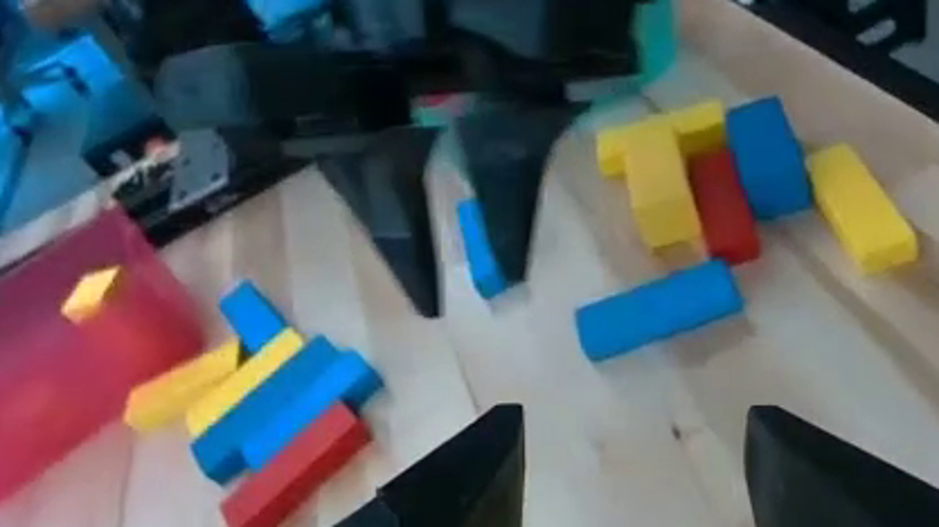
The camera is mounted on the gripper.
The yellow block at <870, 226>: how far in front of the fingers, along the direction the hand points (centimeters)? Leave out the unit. 21.8
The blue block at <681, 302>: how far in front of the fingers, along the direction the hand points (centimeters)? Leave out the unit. 21.6
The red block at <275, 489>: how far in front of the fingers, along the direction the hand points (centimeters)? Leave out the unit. 19.7
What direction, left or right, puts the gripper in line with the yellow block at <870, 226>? right
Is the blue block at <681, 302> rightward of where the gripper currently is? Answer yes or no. Yes.
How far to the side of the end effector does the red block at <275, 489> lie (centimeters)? left: 15.2
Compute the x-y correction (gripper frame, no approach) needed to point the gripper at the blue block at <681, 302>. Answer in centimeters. right: 3.7, down: 5.3
